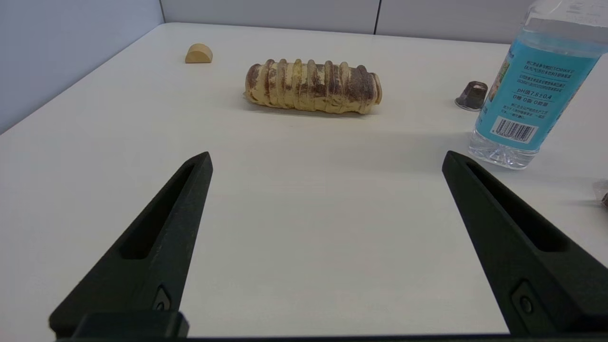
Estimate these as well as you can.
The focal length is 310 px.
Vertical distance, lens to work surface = 17.8 cm
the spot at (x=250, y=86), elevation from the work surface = 2.7 cm
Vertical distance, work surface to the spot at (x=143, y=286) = 11.4 cm
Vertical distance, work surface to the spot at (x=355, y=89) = 3.1 cm
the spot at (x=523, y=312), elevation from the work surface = 10.4 cm
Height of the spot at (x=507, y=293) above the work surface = 10.1 cm
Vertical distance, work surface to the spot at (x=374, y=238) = 0.0 cm
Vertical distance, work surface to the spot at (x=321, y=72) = 4.0 cm
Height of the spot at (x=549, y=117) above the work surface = 5.8 cm
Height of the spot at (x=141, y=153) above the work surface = 0.0 cm
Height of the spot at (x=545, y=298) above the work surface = 11.3 cm
